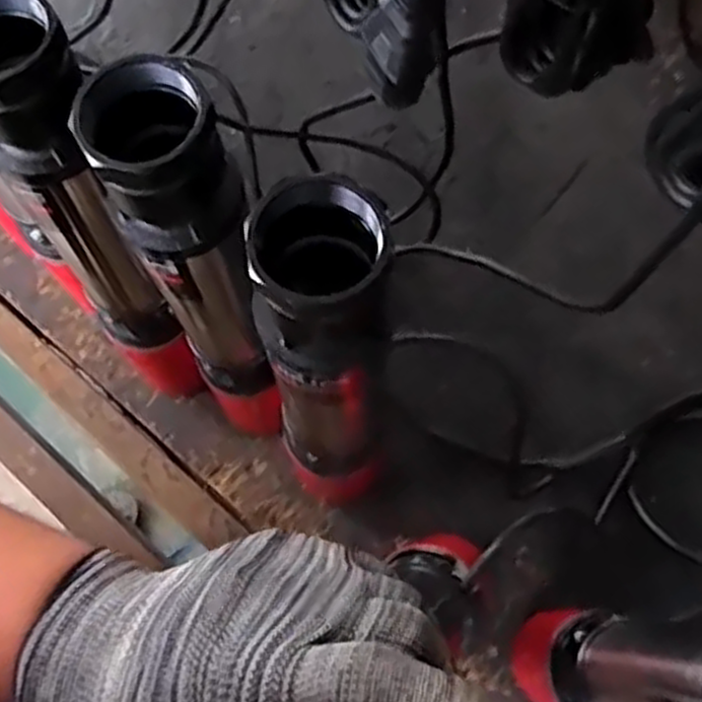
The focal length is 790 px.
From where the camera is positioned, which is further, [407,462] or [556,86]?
[407,462]

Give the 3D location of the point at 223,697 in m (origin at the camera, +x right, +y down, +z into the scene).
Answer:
(-0.036, 0.097, 0.222)

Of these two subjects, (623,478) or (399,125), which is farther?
(399,125)

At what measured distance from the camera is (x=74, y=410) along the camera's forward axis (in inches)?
28.49

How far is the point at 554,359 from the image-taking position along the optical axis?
736 mm

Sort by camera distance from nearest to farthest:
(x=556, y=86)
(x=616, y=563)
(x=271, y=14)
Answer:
1. (x=556, y=86)
2. (x=616, y=563)
3. (x=271, y=14)

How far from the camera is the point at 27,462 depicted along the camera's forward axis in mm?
697

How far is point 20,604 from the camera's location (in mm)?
281

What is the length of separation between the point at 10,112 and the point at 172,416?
16.54 inches

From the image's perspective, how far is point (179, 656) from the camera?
0.776 feet

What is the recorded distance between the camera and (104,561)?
0.299 metres

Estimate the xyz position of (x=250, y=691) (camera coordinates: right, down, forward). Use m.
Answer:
(-0.028, 0.094, 0.219)

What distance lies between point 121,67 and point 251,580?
209mm

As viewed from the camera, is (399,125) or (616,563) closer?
(616,563)

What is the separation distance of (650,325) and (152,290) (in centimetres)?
46.0

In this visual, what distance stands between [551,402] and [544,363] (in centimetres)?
3.7

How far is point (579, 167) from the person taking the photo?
79.1cm

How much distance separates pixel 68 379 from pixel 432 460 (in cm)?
35.0

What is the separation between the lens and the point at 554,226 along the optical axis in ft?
2.622

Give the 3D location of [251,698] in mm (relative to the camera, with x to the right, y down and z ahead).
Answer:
(-28, 96, 219)

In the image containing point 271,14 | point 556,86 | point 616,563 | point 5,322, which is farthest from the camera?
point 271,14

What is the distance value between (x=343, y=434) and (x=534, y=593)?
0.256 meters

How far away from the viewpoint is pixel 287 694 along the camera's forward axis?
215 mm
